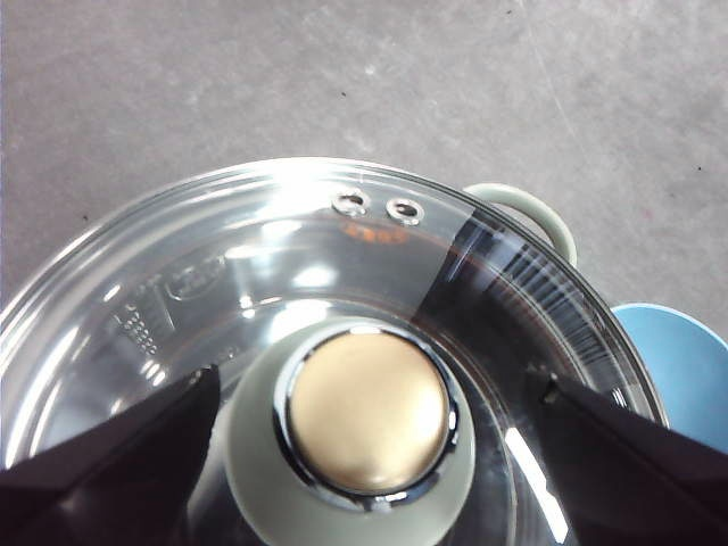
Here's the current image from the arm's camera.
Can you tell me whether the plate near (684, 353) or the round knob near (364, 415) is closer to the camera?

round knob

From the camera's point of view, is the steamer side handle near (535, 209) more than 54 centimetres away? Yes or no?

No

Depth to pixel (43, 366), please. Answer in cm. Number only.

18.4

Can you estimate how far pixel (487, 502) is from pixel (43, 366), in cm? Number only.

20.0

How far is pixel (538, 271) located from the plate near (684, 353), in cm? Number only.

16.4

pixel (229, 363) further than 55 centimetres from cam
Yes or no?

No

